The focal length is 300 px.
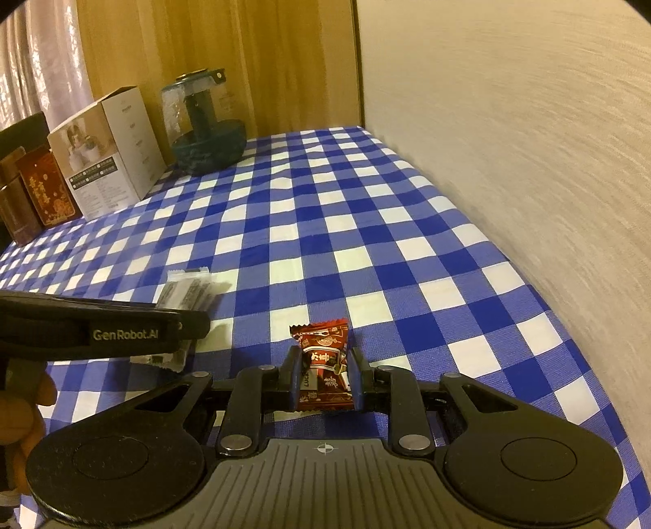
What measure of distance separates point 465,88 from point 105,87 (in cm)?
58.8

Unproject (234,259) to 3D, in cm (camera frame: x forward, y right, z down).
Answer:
(26.7, -8.2, -2.1)

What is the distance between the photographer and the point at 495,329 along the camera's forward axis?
7.00 inches

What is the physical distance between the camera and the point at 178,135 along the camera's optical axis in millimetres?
388

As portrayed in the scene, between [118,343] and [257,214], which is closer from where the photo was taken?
[118,343]

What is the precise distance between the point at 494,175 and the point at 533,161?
0.177 ft

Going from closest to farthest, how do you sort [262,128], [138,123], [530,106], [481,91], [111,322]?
1. [111,322]
2. [530,106]
3. [481,91]
4. [138,123]
5. [262,128]

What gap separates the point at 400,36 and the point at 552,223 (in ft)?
1.02

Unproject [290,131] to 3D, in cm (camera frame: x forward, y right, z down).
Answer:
(52.8, -6.5, -28.8)

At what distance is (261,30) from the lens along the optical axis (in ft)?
1.25

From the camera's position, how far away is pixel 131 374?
182 millimetres

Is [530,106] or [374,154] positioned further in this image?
[374,154]

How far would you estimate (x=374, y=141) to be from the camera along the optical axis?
0.45 metres

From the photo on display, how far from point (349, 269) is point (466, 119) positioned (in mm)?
186

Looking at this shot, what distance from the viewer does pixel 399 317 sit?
19.8 centimetres

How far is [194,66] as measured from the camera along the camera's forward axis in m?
0.40

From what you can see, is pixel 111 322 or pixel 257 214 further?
pixel 257 214

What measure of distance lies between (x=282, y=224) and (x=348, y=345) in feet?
0.52

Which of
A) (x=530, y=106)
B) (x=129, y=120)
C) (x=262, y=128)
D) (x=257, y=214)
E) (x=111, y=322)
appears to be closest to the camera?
(x=111, y=322)

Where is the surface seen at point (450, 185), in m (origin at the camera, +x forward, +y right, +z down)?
(0.304, 0.139, -0.106)

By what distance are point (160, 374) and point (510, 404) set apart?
7.95 inches

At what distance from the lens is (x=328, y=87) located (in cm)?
47.9

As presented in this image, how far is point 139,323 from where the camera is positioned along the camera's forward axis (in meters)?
0.11
